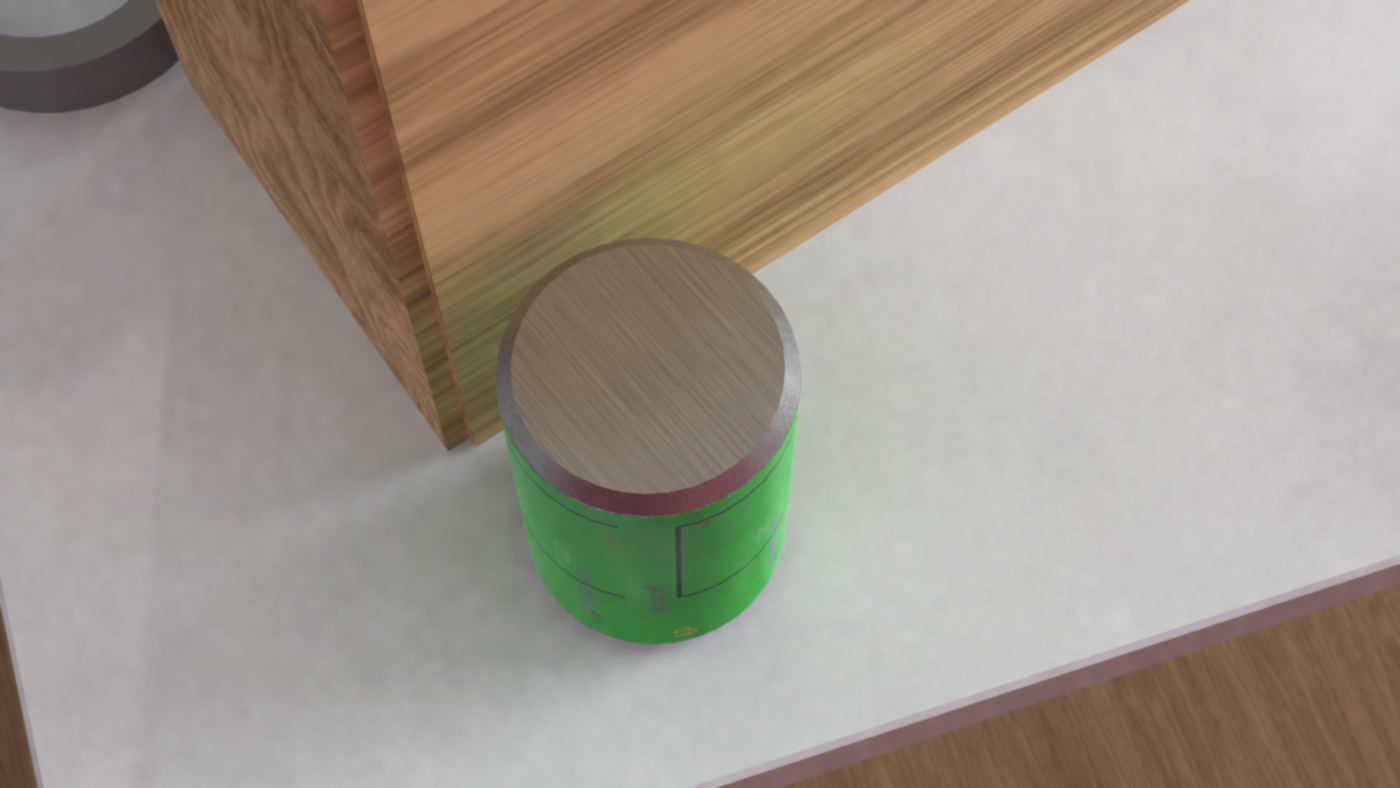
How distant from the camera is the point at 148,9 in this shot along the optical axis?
0.645 metres

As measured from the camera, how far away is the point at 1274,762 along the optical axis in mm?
1366

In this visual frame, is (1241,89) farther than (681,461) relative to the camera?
Yes

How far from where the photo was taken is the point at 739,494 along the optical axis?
0.498 m

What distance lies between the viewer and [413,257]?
19.92 inches

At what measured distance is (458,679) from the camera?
584 millimetres

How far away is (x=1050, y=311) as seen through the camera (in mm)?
631

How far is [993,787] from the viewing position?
4.459 ft

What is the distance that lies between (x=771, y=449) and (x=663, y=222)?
0.318 feet

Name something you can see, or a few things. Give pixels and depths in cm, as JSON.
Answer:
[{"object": "can", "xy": [651, 435], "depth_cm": 49.5}]

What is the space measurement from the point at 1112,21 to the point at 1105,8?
0.013 m

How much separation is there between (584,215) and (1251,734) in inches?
37.95

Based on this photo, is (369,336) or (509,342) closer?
(509,342)

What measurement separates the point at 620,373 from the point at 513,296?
59 millimetres

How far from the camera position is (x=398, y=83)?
17.14 inches

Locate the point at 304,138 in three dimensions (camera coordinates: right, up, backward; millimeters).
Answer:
(-98, 63, -517)

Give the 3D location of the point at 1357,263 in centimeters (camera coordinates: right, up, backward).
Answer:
(20.1, 4.0, -63.7)

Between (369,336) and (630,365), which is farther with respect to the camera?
(369,336)
